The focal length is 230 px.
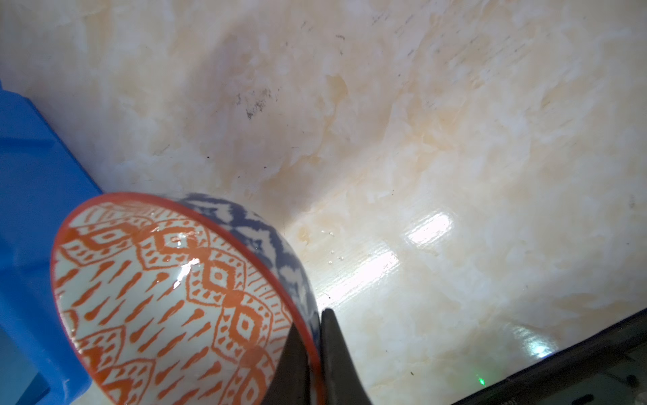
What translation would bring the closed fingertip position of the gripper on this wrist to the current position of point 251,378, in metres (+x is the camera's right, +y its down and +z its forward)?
(-0.032, 0.041, 0.025)

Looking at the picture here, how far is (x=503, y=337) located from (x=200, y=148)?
0.956ft

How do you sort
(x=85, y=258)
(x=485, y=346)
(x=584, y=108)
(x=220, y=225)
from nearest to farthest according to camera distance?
(x=220, y=225)
(x=85, y=258)
(x=584, y=108)
(x=485, y=346)

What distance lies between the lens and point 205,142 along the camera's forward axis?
19.3 centimetres

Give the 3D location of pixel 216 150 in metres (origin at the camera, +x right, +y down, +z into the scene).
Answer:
(-0.084, -0.034, 0.193)

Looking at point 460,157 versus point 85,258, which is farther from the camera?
point 460,157

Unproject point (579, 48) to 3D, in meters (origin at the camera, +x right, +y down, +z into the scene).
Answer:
(0.176, -0.089, 0.150)

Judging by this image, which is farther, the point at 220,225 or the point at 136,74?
the point at 136,74

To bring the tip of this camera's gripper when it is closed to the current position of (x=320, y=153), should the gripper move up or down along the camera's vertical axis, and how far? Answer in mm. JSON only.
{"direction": "up", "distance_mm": 80}

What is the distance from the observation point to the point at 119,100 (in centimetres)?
19.7

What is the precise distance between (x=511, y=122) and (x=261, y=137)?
0.186 metres

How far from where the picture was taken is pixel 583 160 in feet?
0.522

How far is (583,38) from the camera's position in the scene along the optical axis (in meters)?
0.149

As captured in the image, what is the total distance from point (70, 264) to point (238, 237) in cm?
8.6

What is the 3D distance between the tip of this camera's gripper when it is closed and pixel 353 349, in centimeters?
14.0

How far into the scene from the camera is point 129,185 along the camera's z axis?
0.209 m

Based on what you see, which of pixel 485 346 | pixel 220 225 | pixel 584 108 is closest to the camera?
pixel 220 225

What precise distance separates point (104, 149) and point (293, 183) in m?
0.176

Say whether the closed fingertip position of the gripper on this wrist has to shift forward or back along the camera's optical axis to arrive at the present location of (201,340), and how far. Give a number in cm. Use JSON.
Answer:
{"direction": "forward", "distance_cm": 2.7}

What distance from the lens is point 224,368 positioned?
12.1cm

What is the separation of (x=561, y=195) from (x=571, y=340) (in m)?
0.111

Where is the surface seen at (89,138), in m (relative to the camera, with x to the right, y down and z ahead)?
(-0.206, -0.046, 0.207)

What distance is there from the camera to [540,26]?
0.495 ft

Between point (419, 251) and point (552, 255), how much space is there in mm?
96

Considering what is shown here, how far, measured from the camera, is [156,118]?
195 millimetres

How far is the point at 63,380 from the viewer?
121mm

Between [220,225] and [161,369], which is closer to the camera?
[220,225]
